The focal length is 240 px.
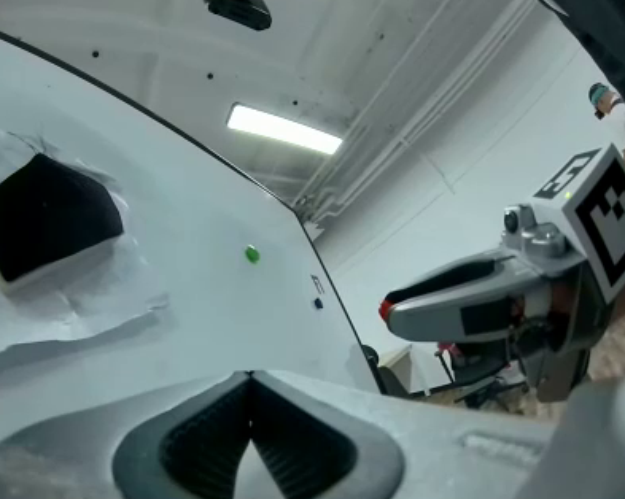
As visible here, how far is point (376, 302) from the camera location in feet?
11.493

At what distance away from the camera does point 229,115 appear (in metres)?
1.562

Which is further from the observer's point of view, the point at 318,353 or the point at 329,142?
the point at 329,142

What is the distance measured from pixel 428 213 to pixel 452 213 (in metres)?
0.294

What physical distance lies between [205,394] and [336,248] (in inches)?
153.05

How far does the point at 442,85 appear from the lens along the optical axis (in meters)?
2.450

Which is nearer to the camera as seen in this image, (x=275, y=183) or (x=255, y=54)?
(x=255, y=54)

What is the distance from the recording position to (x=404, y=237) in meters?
3.268

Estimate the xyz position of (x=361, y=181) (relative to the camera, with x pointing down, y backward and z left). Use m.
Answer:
(-0.899, -3.268, -0.681)

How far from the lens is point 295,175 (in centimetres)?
357.4

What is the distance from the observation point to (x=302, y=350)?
393 mm

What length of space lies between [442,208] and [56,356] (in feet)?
11.243

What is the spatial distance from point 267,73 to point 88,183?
275.0 centimetres

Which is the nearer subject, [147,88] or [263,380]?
[263,380]

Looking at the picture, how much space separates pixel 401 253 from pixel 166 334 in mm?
3386

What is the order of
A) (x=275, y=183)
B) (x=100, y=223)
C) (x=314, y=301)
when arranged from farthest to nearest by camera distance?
(x=275, y=183), (x=314, y=301), (x=100, y=223)

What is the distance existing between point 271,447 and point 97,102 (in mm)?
460

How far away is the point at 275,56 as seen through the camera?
209.0cm

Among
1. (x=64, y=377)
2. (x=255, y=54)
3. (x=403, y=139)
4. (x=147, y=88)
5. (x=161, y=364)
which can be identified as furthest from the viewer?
(x=403, y=139)

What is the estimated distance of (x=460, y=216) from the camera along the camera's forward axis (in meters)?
2.839

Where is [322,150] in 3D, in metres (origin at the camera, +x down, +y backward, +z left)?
(-0.974, -2.316, -0.123)

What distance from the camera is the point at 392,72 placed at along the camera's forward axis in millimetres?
2306

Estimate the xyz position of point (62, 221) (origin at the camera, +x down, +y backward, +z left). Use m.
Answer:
(-0.020, -0.106, 0.166)
